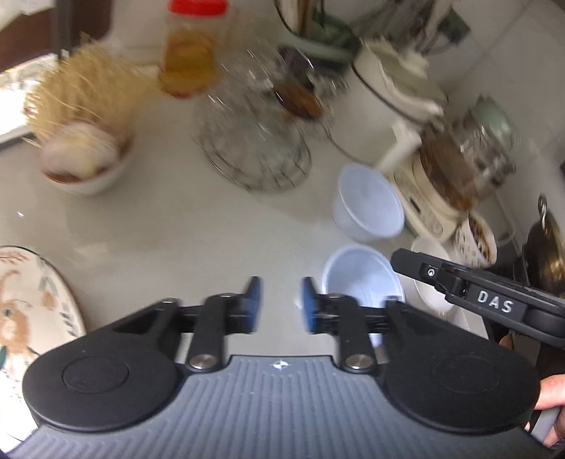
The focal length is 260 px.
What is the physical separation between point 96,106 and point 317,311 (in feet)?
0.912

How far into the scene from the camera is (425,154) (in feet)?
1.441

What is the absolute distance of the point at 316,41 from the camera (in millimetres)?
369

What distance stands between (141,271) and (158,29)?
1.318ft

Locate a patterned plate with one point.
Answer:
(31,307)

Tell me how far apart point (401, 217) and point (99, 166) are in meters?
0.389

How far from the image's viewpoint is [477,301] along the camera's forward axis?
0.106 metres

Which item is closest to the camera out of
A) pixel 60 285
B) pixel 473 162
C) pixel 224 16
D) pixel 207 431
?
pixel 207 431

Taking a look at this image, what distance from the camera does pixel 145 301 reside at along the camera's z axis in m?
0.231

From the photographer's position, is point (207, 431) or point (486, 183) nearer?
point (207, 431)

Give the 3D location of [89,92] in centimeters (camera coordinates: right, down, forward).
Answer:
(-20.0, -13.4, 19.4)

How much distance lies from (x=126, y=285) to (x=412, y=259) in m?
0.260

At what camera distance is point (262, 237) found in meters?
0.318

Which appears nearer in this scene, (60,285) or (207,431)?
(207,431)

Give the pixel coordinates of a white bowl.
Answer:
(436,299)

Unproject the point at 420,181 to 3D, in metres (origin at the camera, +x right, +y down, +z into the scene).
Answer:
(0.258, -0.077, 0.446)

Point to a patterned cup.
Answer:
(476, 240)

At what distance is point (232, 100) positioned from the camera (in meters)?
0.266

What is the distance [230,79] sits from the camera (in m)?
0.253

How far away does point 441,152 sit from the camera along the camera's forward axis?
0.399 m

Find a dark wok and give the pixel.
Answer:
(547, 254)
